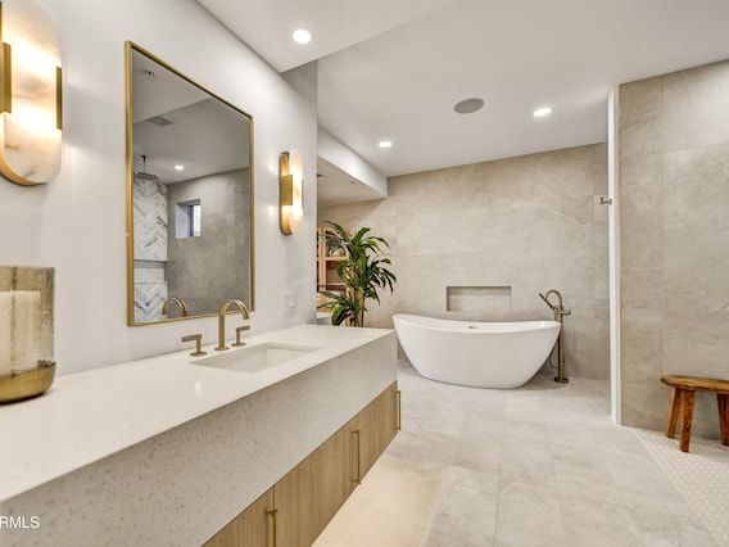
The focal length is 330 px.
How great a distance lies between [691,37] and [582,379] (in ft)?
10.6

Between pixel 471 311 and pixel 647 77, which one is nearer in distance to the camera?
pixel 647 77

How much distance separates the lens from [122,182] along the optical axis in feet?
4.11

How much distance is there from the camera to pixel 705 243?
2381 millimetres

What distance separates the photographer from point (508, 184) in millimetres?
4187

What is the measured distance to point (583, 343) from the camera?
3835 millimetres

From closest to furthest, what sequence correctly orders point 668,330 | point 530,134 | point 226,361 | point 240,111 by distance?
point 226,361 → point 240,111 → point 668,330 → point 530,134

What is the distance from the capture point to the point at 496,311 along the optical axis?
424 centimetres

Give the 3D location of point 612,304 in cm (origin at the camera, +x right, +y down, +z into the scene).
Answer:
(205, 26, 273)

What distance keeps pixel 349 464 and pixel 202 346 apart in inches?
34.2

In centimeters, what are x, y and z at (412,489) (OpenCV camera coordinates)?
(27, 123, 187)

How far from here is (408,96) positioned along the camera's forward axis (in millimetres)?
2775

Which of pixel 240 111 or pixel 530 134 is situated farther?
pixel 530 134

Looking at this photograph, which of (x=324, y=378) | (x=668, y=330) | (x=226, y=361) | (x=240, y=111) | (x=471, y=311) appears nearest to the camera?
(x=324, y=378)

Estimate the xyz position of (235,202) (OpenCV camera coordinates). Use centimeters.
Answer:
(-70, -39, 176)

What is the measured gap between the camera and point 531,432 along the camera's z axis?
254cm

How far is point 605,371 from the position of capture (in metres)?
3.75

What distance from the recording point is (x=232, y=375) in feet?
3.45

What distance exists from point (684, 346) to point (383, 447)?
2406 mm

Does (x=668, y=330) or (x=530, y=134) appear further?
(x=530, y=134)

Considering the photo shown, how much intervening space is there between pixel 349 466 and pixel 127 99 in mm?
1728

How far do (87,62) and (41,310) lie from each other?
906 millimetres

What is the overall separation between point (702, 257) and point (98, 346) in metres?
3.62
